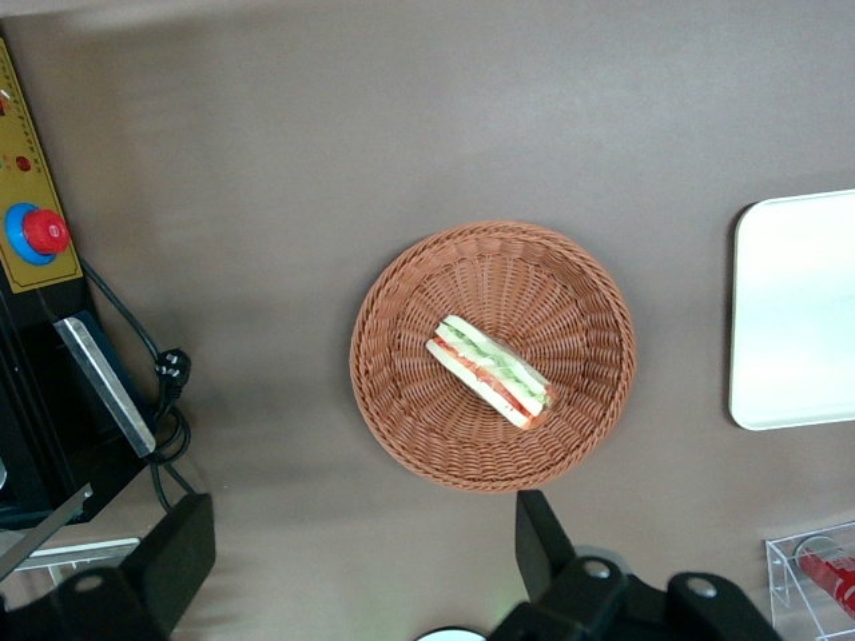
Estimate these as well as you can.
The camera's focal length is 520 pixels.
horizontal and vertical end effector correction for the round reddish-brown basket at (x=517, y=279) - 107 mm right / 37 mm up
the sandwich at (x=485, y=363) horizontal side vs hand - Right
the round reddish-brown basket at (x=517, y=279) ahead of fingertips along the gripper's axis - 401 mm
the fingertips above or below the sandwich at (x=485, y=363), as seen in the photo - Below
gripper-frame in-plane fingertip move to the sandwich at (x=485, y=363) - 67 mm right / 39 mm down
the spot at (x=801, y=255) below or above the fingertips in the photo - Above
